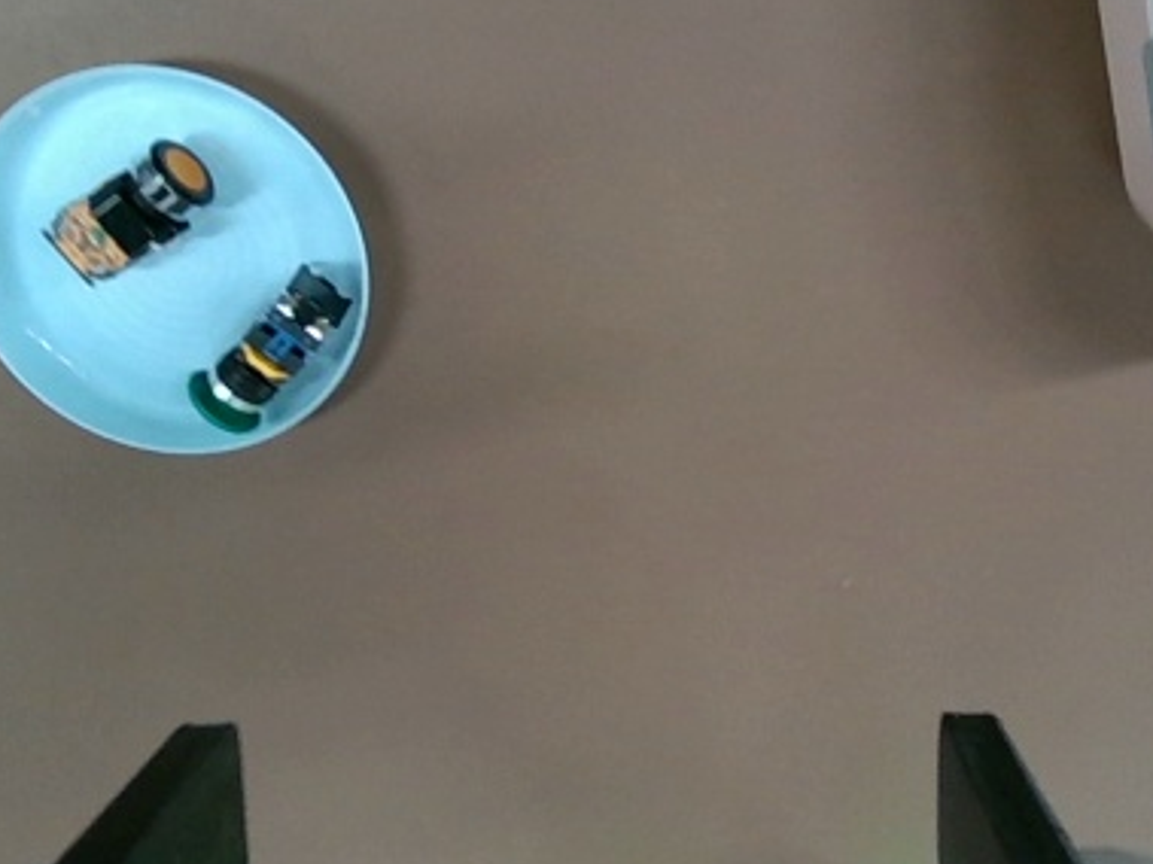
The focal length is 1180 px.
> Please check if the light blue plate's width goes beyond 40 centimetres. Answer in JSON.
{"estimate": false}
